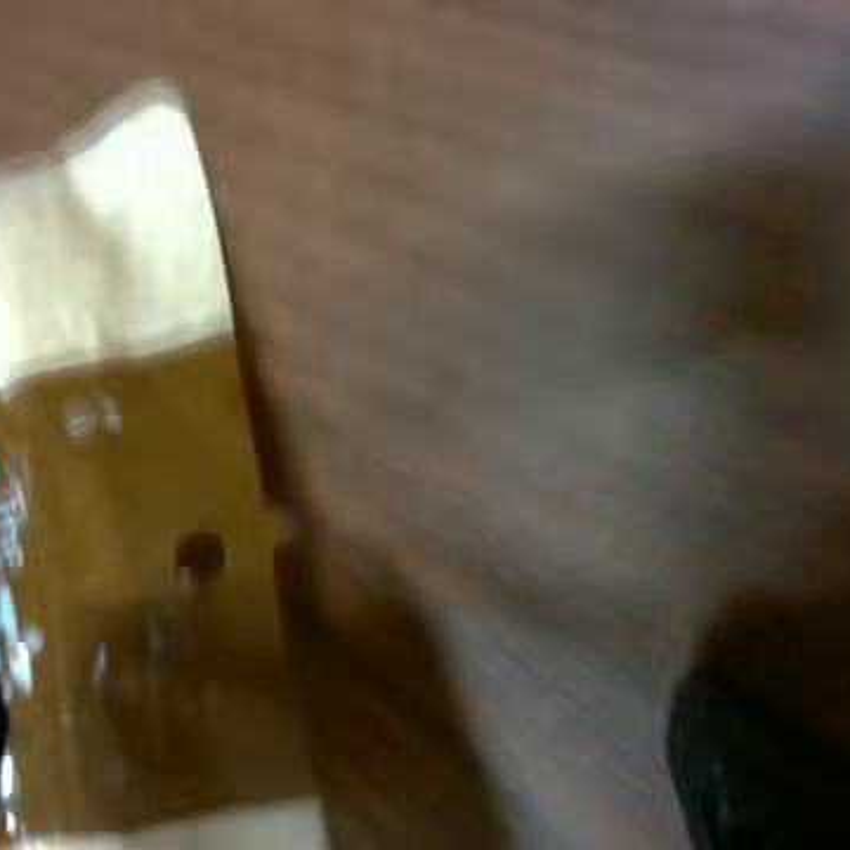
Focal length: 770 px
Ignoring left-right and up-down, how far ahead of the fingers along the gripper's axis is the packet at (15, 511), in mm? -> 35 millimeters
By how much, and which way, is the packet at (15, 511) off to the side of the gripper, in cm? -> 5.3 centimeters left
